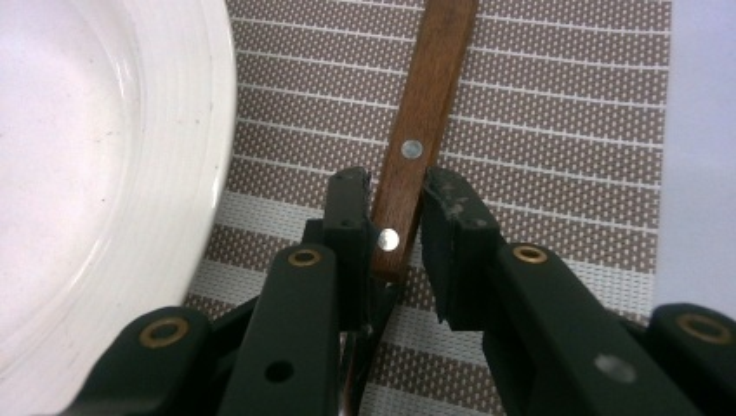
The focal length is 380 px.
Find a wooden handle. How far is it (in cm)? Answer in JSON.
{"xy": [448, 19], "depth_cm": 11.9}
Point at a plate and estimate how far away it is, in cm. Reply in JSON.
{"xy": [118, 66], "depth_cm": 12.1}
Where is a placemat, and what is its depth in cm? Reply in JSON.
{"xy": [552, 143], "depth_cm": 11.6}
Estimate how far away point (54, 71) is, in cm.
13.2
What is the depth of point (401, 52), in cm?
12.9
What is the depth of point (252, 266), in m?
0.118
